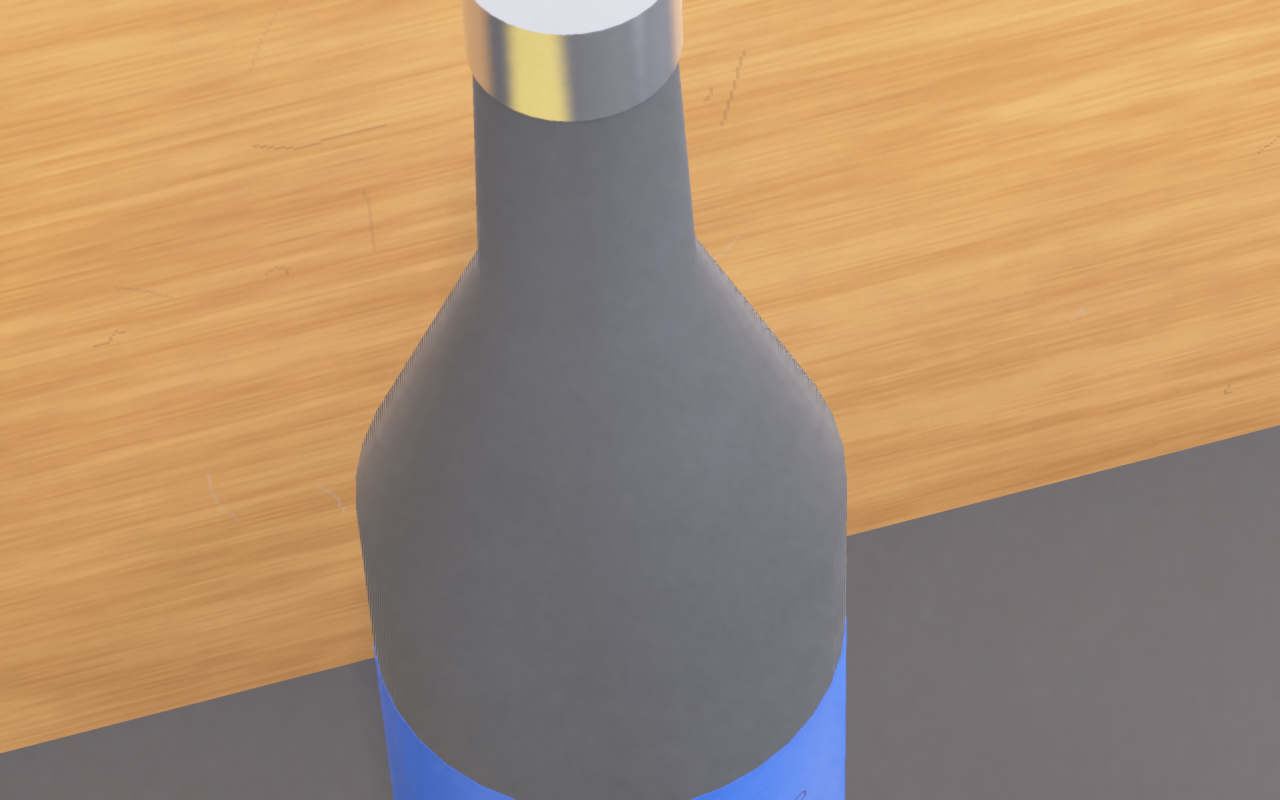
In camera coordinates, the point at (687, 469) has a depth of 65.2 cm.
The actual distance between the point at (806, 762) and the point at (121, 513) is close to 18.3 cm.
The z-distance from the camera to the point at (405, 738) is 70.9 cm.
The point at (121, 513) sits 84.0 cm from the camera.
In this image, the depth of the point at (838, 678) is roughly 71.3 cm.
The point at (1159, 65) has a depth from the camera of 82.8 cm.
Seen from the camera, the point at (757, 785) lies at a depth of 70.1 cm.
Along the camera's viewing axis, the point at (806, 762) is 71.1 cm out.
